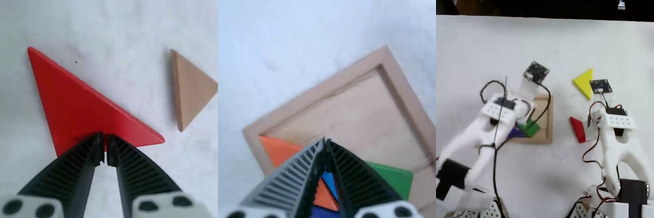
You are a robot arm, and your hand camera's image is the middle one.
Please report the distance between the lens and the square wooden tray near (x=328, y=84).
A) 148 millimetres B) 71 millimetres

A

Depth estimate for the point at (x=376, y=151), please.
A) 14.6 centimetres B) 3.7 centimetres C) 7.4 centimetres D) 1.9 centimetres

A

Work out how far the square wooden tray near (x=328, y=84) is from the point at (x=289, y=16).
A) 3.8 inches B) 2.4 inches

B

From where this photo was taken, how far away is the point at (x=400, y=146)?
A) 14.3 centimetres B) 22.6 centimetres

A

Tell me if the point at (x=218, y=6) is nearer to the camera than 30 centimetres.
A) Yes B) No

A

